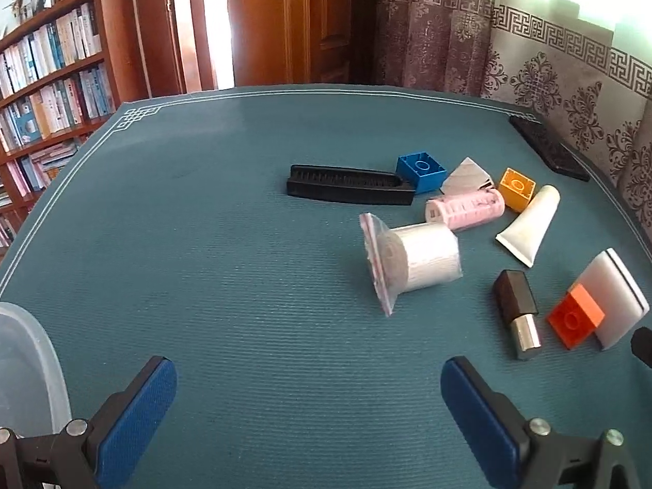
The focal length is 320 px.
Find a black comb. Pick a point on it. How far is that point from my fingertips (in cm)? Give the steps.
Where the fingertips would meet: at (308, 350), depth ≈ 13.1 cm
Black comb: at (327, 184), depth ≈ 24.1 cm
Ahead = object depth − fingertip depth = 24.1 − 13.1 = 11.0 cm
Right of the fingertips ≈ 1.5 cm
Down from the fingertips ≈ -10.0 cm
Total distance = √(ahead² + right² + down²) = √(11.0² + 1.5² + (-10.0)²) = 14.9 cm
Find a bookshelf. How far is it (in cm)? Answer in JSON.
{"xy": [114, 56], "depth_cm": 71.2}
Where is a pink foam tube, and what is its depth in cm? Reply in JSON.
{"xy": [459, 211], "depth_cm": 21.2}
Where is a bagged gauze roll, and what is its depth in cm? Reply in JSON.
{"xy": [416, 256], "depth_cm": 17.0}
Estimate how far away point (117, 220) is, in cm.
24.3
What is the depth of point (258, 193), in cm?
25.9
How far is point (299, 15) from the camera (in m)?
0.512
